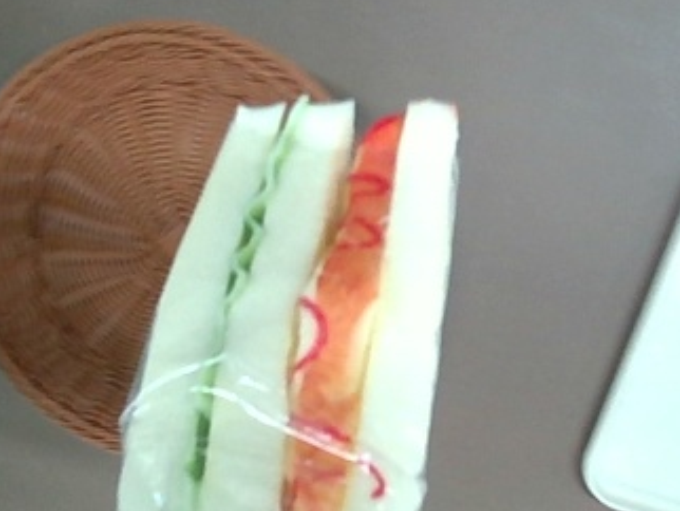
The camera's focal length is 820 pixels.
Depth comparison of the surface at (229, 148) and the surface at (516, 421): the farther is the surface at (516, 421).
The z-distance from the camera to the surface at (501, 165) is 563 millimetres.
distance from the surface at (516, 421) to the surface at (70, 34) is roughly 417 millimetres
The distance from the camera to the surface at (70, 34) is 577 millimetres.
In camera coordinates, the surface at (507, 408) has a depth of 592 millimetres.
